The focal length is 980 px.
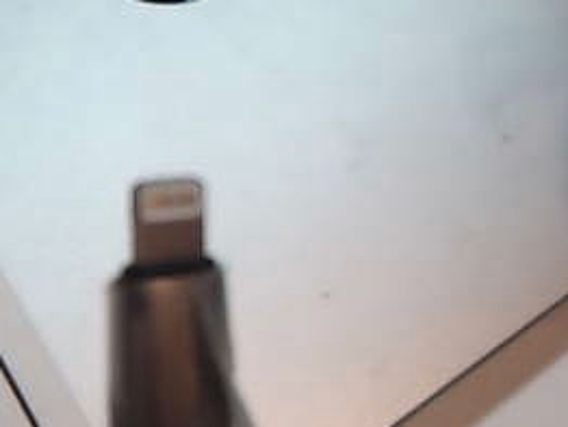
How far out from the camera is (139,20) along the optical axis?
200mm

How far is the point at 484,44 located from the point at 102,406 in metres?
0.12

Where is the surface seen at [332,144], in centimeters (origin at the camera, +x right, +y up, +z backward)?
(1.0, 1.4, -20.1)

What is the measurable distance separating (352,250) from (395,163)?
2.3cm

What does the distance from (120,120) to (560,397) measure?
4.32 inches

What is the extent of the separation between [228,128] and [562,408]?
9.2 centimetres

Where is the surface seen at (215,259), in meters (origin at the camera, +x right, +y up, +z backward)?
(-0.013, -0.008, -0.184)

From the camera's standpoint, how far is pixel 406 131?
0.21 m

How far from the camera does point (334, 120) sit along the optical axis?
8.01 inches

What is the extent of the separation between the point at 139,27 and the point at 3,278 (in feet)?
0.19

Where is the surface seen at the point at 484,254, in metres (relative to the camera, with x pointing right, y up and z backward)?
(0.041, -0.008, -0.201)

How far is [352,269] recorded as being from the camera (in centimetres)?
19.1

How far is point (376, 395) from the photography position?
183 mm

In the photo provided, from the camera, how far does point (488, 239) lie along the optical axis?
0.20m

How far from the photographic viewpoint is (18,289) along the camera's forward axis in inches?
6.79

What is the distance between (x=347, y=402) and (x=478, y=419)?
1.54 inches

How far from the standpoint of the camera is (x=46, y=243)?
0.18 metres

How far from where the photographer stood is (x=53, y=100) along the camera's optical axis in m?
0.19
